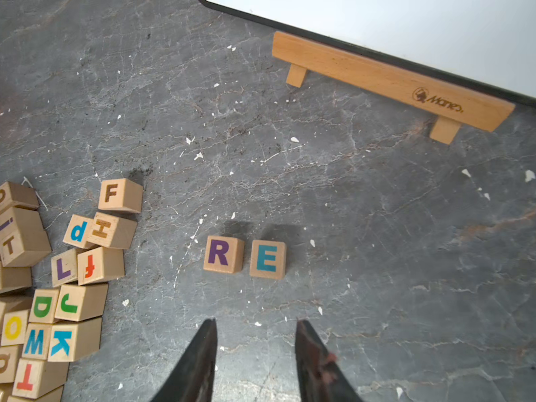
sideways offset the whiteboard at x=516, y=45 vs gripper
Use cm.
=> About 16.6 centimeters to the right, I think.
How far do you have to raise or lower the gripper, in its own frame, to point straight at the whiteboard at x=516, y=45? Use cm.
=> It's 10.7 centimeters up in the gripper's frame.
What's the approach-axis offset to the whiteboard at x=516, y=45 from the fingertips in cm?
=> Still 11.2 centimeters.
